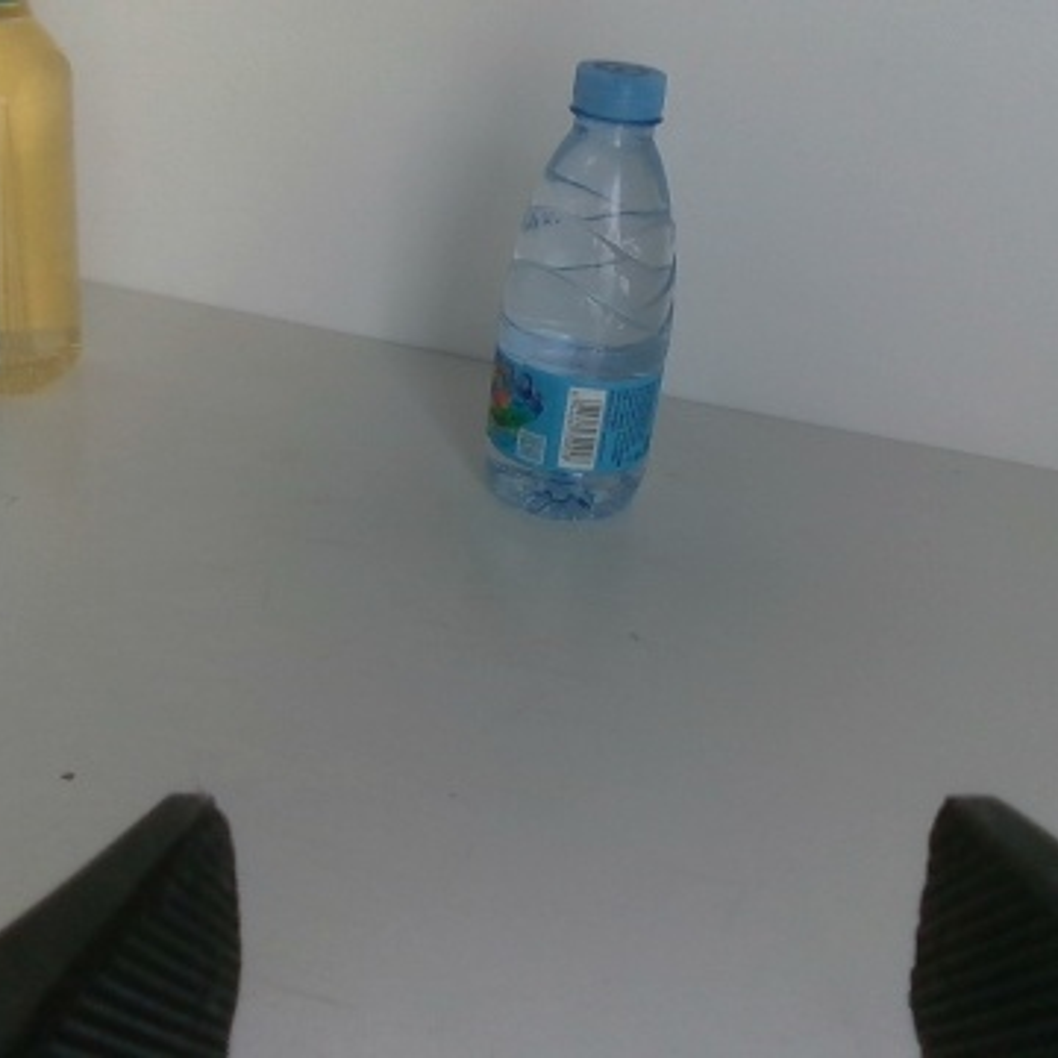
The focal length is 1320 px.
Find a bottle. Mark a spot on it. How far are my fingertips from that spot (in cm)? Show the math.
Where the fingertips would meet: at (579, 894), depth ~ 11.9 cm
Bottle: at (586, 321), depth ~ 48.4 cm
Forward = object depth - fingertip depth = 48.4 - 11.9 = 36.5 cm
Right of the fingertips ~ 2.5 cm
Down from the fingertips ~ -11.0 cm
Straight-line distance = sqrt(forward**2 + right**2 + down**2) = sqrt(36.5**2 + 2.5**2 + (-11.0)**2) = 38.2 cm
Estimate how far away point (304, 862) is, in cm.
34.0
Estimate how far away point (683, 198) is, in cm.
59.9
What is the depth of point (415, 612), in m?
0.454
